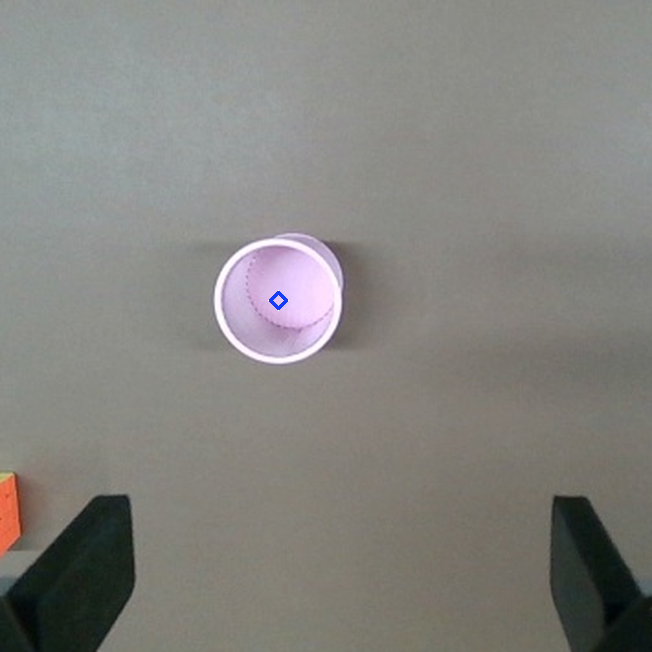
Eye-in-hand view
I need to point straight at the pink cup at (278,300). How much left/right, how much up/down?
left by 0.081 meters and up by 0.001 meters
